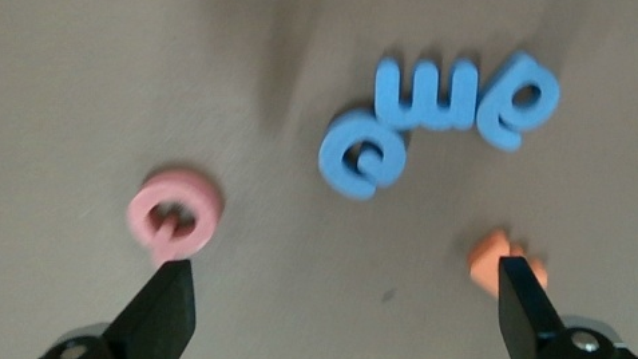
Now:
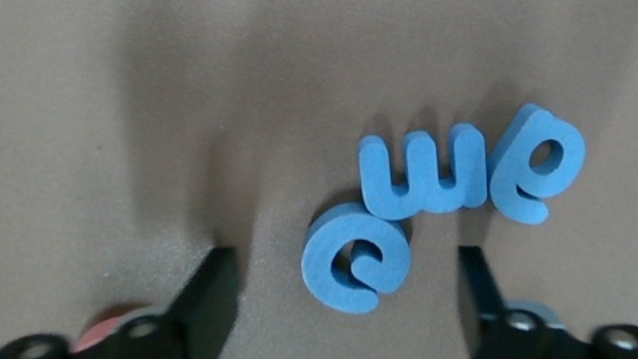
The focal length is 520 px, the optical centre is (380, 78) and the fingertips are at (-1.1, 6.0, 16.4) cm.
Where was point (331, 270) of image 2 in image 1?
[341, 162]
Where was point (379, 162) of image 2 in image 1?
[391, 81]
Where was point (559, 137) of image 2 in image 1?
[540, 83]
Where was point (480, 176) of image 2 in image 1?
[470, 105]
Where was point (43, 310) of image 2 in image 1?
[117, 158]
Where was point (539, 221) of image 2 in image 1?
[514, 149]
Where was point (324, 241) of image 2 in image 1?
[339, 137]
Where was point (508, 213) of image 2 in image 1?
[489, 139]
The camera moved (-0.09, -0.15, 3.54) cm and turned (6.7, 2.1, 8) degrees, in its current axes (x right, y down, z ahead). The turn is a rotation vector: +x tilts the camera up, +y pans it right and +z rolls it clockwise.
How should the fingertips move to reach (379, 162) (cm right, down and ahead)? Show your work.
Same point in image 1: (391, 81)
Lens distortion: small
Corrected for the turn = (391, 81) rotated by (-6.7, -2.1, -8) degrees = (377, 142)
Disparity in y = 142 - 162 = -20 px
Pixels from centre = 142 - 78 = 64 px
Depth = (focal length · move down - pixels from centre · move ahead) / disparity = (520 · (-0.15) - 64 · 3.54) / (-20) = (-78 - 226.56) / (-20) = -304.56 / (-20) = 15.2 cm
Right of the camera = (x - centre x) · depth / focal length = (379 - 380) · 15.2 / 520 = 0.0 cm
Down from the camera = (y - centre y) · depth / focal length = (162 - 78) · 15.2 / 520 = 2.5 cm
Offset = (right, down, depth) - fingertips = (0.0, 2.5, 15.2) - (-1.1, 6.0, 16.4) = (1.1, -3.5, -1.2) cm
Would the fingertips close on that exact spot? no
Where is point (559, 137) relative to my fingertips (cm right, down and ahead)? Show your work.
Same point in image 1: (540, 83)
Lens distortion: small
Corrected for the turn = (540, 83) rotated by (-6.7, -2.1, -8) degrees = (524, 123)
Disparity in x = 524 - 559 = -35 px
Pixels from centre = 524 - 380 = 144 px
Depth = (focal length · move right - pixels from centre · move ahead) / disparity = (520 · (-0.09) - 144 · 3.54) / (-35) = (-46.8 - 509.76) / (-35) = -556.56 / (-35) = 15.9 cm
Right of the camera = (x - centre x) · depth / focal length = (559 - 380) · 15.9 / 520 = 5.5 cm
Down from the camera = (y - centre y) · depth / focal length = (137 - 78) · 15.9 / 520 = 1.8 cm
Offset = (right, down, depth) - fingertips = (5.5, 1.8, 15.9) - (-1.1, 6.0, 16.4) = (6.6, -4.2, -0.5) cm
Would the fingertips close on that exact spot? no
